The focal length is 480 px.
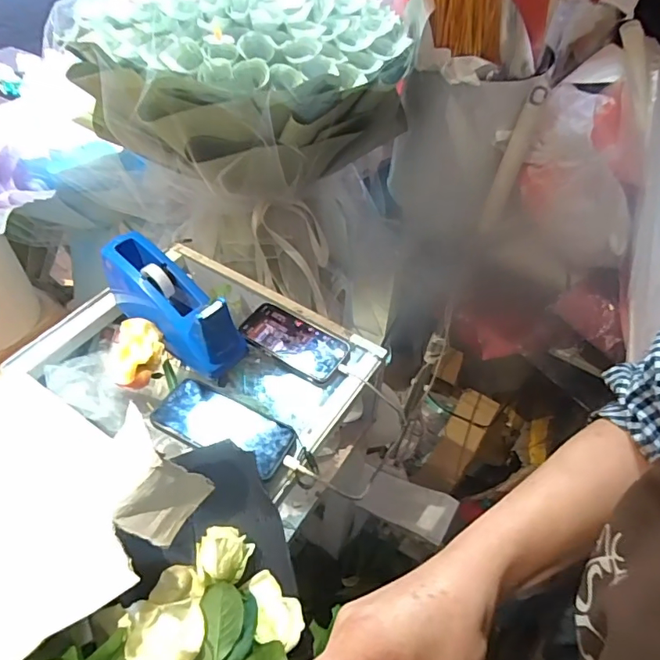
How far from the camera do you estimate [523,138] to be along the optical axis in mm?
730

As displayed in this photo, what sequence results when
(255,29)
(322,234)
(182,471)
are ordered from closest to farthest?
(182,471), (255,29), (322,234)

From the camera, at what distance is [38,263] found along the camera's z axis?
1.22 meters

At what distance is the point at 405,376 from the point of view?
125.4 cm

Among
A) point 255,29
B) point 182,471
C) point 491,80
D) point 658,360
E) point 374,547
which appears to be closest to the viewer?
point 658,360

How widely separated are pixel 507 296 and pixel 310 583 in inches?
30.40

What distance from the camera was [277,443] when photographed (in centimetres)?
54.5

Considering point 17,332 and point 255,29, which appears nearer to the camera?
point 255,29

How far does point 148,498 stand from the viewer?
0.43 m

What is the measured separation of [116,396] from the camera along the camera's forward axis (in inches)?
25.90

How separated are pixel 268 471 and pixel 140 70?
493mm

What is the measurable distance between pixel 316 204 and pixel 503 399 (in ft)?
2.48

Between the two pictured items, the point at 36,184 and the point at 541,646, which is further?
the point at 36,184

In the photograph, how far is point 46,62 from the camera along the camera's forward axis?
127.0 centimetres

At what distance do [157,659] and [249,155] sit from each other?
541mm

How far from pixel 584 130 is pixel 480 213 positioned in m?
0.20

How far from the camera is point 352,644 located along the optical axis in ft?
0.79

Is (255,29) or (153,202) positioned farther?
(153,202)

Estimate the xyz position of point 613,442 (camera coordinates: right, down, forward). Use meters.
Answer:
(0.185, 0.073, 0.314)

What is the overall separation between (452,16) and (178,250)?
51.8 cm

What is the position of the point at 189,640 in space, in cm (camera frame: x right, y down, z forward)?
(-11.7, 25.8, 39.9)

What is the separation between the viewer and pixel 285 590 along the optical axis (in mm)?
450

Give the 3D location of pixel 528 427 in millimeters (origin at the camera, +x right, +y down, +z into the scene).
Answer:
(510, 250, 1237)
